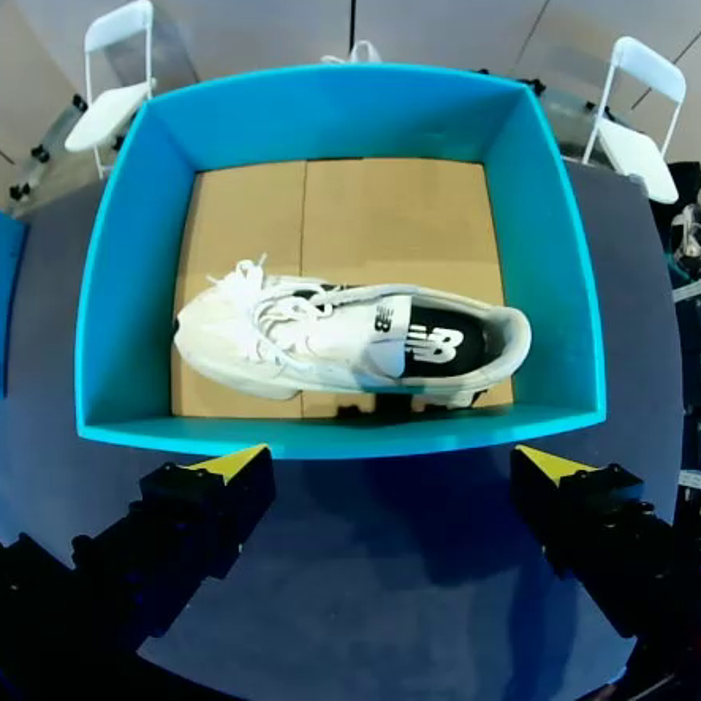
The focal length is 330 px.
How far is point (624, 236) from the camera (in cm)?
38.6
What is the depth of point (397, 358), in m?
0.200
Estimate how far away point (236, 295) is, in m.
0.232
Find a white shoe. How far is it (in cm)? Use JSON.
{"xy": [347, 339], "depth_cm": 21.5}
